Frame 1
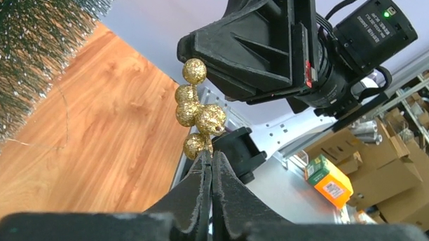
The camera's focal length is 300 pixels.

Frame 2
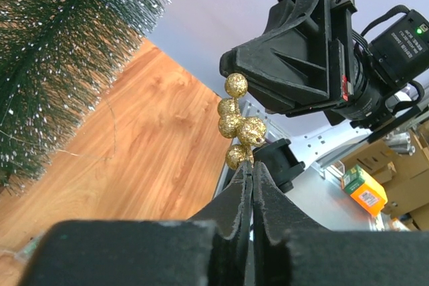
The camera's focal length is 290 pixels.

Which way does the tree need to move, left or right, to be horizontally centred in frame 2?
right
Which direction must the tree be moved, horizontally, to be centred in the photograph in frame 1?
right
